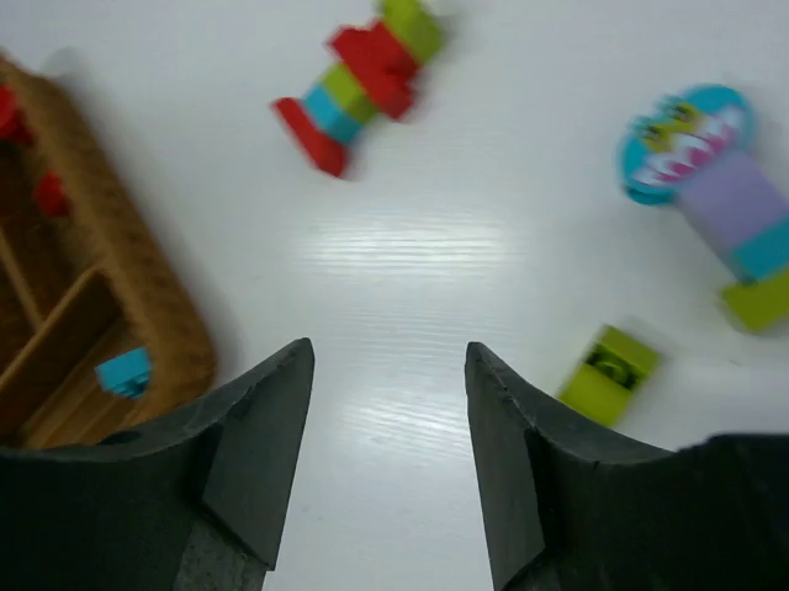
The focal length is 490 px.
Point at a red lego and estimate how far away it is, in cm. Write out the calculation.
Pixel: (327, 153)
Edge pixels: (275, 102), (343, 169)
Size in pixels = √((343 - 275)² + (169 - 102)²) = 95 px
Physical size ≈ 6.6 cm
Distance from the camera = focal length · physical size / size in pixels = 490 · 6.6 / 95 = 34.0 cm
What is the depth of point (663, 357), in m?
0.265
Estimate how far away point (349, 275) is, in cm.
34.6
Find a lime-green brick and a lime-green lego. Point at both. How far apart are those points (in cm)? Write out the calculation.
Lime-green brick: pixel (338, 80), depth ≈ 31.7 cm
Lime-green lego: pixel (757, 304), depth ≈ 22.2 cm
Offset across the image ≈ 25.3 cm
Depth offset = 31.7 - 22.2 = 9.5 cm
Distance = √(offset across the image² + depth offset²) = √(25.3² + 9.5²) = 27.0 cm
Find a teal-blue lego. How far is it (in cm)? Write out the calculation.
Pixel: (327, 116)
Edge pixels: (307, 93), (353, 139)
Size in pixels = √((353 - 307)² + (139 - 93)²) = 65 px
Physical size ≈ 4.2 cm
Distance from the camera = focal length · physical size / size in pixels = 490 · 4.2 / 65 = 31.7 cm
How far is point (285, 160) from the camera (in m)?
0.371
